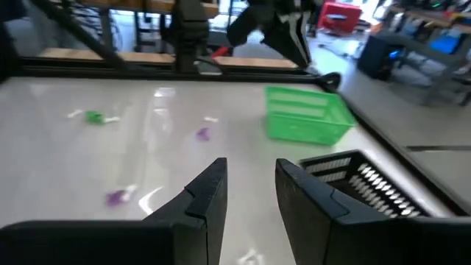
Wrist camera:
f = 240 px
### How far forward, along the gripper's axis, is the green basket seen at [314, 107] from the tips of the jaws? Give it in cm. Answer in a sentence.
The along-axis distance from the fingertips to the green basket seen at [314, 107] works out to 38.7 cm.

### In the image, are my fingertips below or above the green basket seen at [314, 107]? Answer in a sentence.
The fingertips appear below the green basket seen at [314, 107] in the image.

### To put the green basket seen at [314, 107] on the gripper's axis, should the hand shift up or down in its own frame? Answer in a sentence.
In the gripper's own frame, the vertical direction toward the green basket seen at [314, 107] is down.

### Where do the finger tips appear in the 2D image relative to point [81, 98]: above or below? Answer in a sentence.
In the 2D image, the finger tips are below point [81, 98].

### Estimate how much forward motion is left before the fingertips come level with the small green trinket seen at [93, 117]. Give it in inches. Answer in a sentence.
Looking down the gripper's axis, the fingertips are behind the small green trinket seen at [93, 117] by 11.5 in.

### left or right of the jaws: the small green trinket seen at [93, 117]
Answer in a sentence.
Horizontally, the small green trinket seen at [93, 117] is offset from the gripper to the left.

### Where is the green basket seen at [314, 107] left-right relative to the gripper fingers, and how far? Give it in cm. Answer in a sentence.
The sideways correction needed to align the end effector with the green basket seen at [314, 107] is 15.6 cm right.

